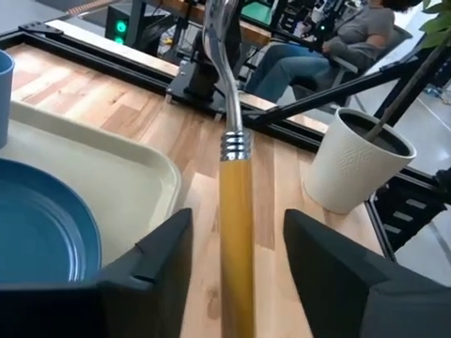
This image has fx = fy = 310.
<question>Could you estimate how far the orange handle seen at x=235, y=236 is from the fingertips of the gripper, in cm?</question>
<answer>The distance separating the orange handle seen at x=235, y=236 from the fingertips is 1.4cm.</answer>
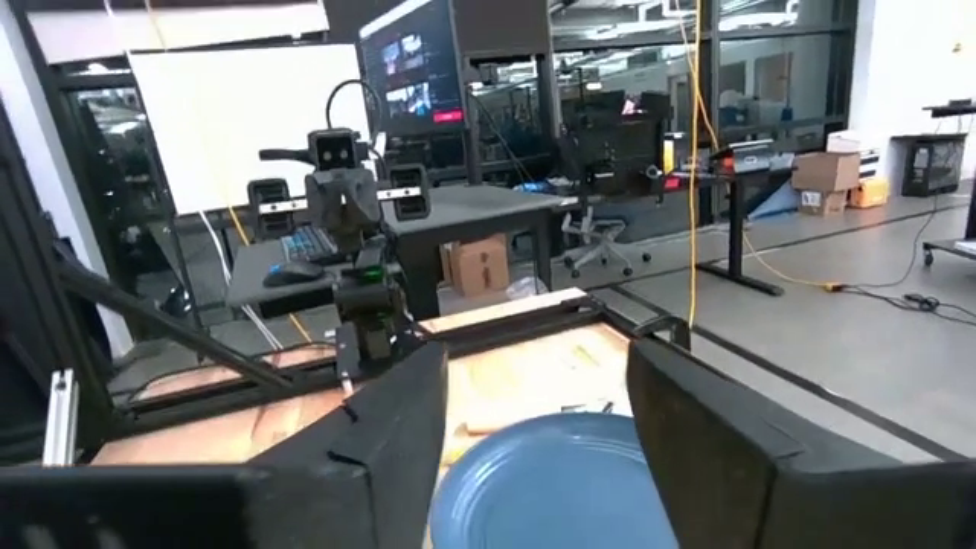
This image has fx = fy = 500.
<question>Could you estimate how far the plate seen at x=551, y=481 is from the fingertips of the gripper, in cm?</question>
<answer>The distance separating the plate seen at x=551, y=481 from the fingertips is 40.5cm.</answer>
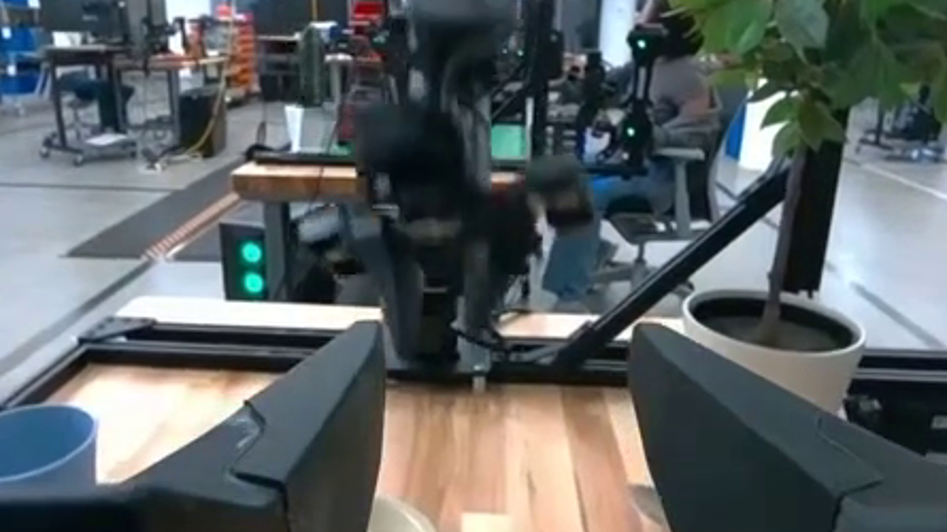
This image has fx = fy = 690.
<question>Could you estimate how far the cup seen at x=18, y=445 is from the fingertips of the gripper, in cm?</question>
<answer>The distance separating the cup seen at x=18, y=445 from the fingertips is 44.5cm.</answer>
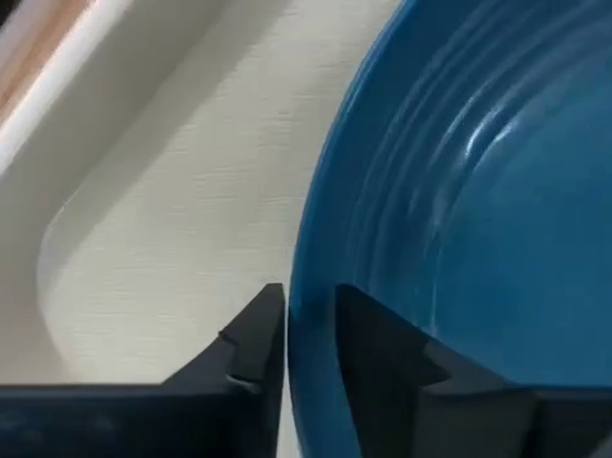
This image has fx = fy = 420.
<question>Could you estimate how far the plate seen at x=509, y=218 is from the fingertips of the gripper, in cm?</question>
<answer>The distance separating the plate seen at x=509, y=218 from the fingertips is 6.9cm.</answer>
